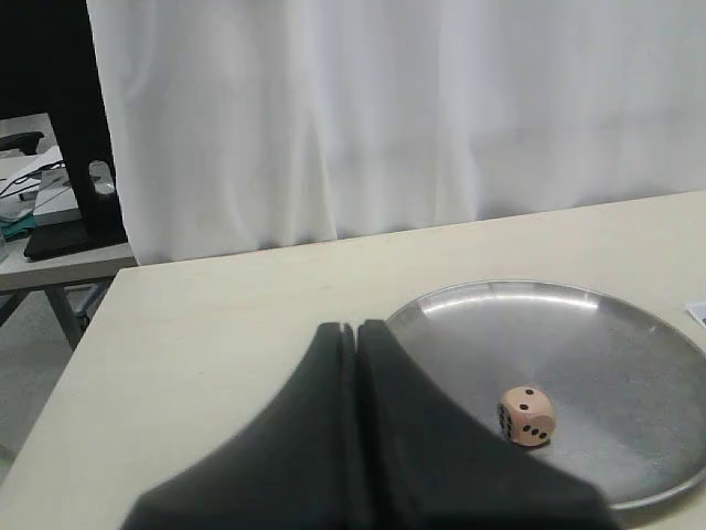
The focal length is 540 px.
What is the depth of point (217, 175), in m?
0.640
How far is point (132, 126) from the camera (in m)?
0.604
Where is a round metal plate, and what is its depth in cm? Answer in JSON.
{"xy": [619, 352], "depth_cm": 44.8}
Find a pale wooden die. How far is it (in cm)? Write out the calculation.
Location: (526, 415)
Edges: (499, 417), (555, 417)
Apparent size = 555 - 499 = 56 px
Actual size ≈ 3.6 cm
Distance = focal length · actual size / apparent size = 540 · 3.6 / 56 = 34.7 cm
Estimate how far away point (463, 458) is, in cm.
6.6
